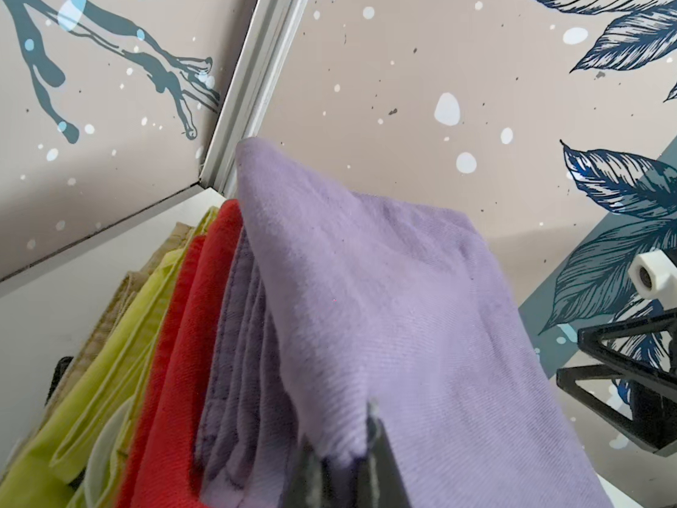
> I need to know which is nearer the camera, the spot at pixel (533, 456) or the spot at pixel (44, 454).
The spot at pixel (44, 454).
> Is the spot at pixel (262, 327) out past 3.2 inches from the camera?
Yes.
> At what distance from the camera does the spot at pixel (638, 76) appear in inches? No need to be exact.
~15 inches.
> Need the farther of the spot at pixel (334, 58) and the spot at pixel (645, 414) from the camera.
The spot at pixel (334, 58).
